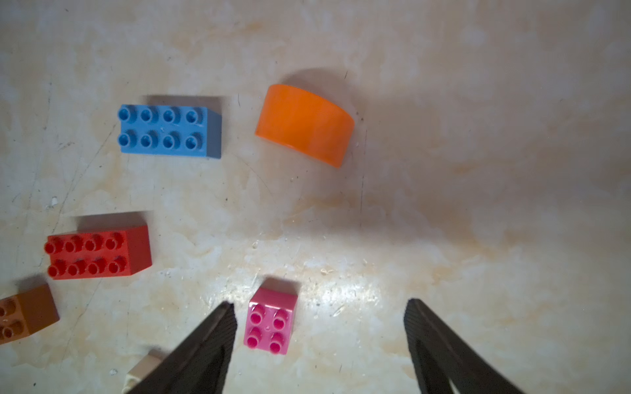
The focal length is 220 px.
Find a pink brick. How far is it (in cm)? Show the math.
Location: (272, 305)
Opposite edges: (247, 317), (292, 325)
Size in the image = √((292 − 247)² + (325 − 317)²) = 46 px
Real size ≈ 3.2 cm
Distance = focal length × real size ÷ size in the image = 220 × 3.2 ÷ 46 = 15.3 cm
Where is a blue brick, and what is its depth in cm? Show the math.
Location: (158, 129)
Opposite edges: (121, 127), (220, 133)
Size in the image = √((220 − 121)² + (133 − 127)²) = 99 px
Real size ≈ 7.0 cm
Distance = focal length × real size ÷ size in the image = 220 × 7.0 ÷ 99 = 15.6 cm
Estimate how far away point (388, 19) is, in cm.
16.3
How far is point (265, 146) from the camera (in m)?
0.174
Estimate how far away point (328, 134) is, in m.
0.142
